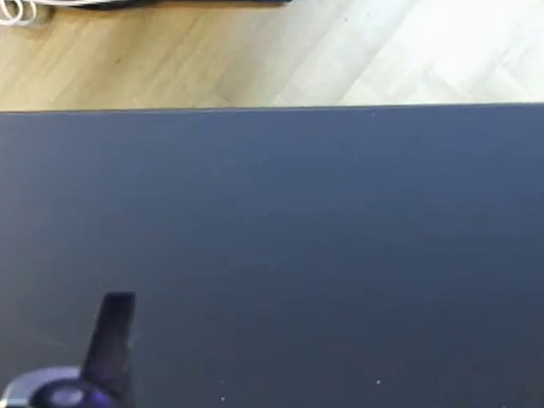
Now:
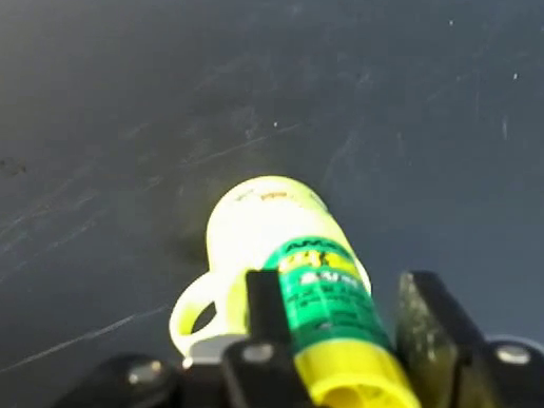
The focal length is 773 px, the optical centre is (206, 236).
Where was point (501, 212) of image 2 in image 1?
out of view
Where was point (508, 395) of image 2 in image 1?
on the gripper
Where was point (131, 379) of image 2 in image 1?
on the gripper
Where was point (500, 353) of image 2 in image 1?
on the gripper
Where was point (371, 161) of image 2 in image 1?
out of view
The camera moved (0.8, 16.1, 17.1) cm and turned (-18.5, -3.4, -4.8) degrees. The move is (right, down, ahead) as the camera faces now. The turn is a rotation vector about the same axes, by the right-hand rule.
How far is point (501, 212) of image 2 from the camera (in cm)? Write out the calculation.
Same point in image 1: out of view, so can't triangulate
Depth ≈ 52.4 cm
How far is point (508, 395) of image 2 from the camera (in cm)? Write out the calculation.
Same point in image 1: it moves with the camera, so can't triangulate
Depth ≈ 11.7 cm
